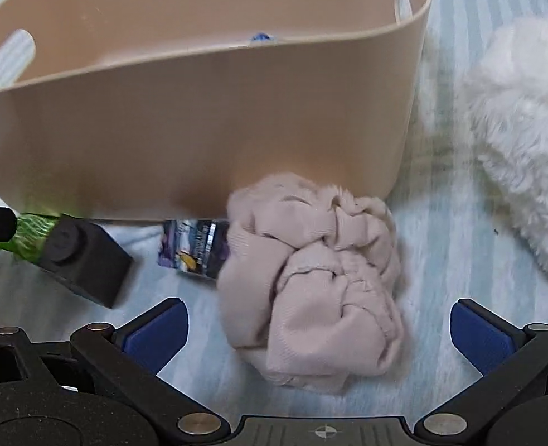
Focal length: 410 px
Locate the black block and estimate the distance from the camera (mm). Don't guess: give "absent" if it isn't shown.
(85, 256), 190 mm

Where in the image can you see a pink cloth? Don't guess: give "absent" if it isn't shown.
(322, 284)

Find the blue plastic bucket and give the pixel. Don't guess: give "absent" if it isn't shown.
absent

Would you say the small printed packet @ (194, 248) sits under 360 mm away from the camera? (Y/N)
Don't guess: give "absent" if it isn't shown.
Y

